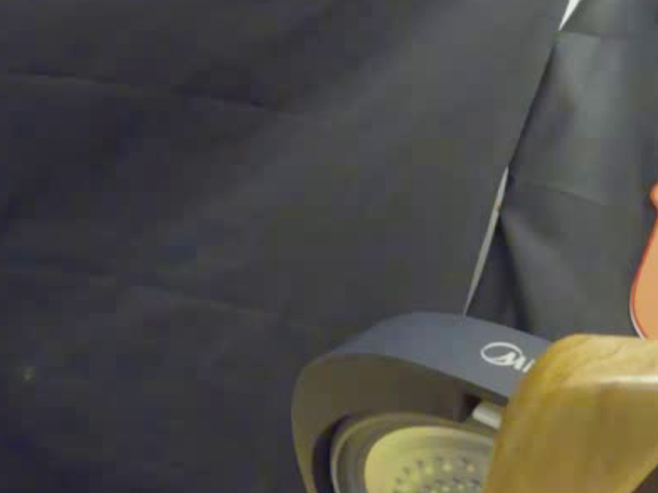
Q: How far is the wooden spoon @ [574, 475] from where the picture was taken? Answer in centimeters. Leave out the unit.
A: 7.3
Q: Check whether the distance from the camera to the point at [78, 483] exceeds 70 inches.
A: no
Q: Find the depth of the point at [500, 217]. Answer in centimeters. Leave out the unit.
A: 89.8
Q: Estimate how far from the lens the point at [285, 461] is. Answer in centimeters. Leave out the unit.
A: 113.9
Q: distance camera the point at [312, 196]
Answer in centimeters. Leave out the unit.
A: 102.7
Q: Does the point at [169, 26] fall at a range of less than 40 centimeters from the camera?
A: no
